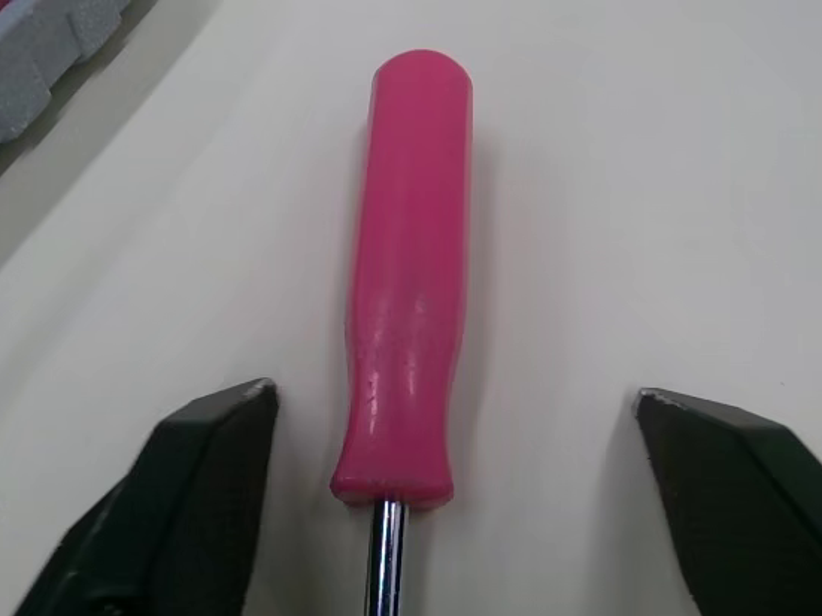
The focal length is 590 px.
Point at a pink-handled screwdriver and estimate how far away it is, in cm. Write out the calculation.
Pixel: (406, 302)
Opposite edges: (353, 380), (449, 386)
Apparent span = sqrt((449 - 353)**2 + (386 - 380)**2) = 96 px
True span ~ 1.5 cm
Depth = focal length * true span / apparent span = 590 * 1.5 / 96 = 9.2 cm
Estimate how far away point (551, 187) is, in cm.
11.8
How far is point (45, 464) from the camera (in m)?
0.095
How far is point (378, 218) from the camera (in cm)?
9.8
